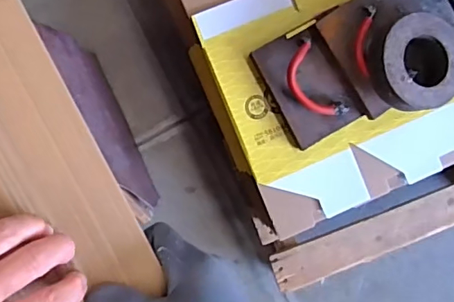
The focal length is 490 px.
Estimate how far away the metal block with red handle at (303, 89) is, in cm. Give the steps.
Edge pixels: (278, 37), (334, 133)
True size ~ 19.5 cm
Size in the image = sqrt((334 - 278)**2 + (133 - 37)**2) = 111 px
Distance = focal length * true size / size in the image = 490 * 19.5 / 111 = 86.1 cm
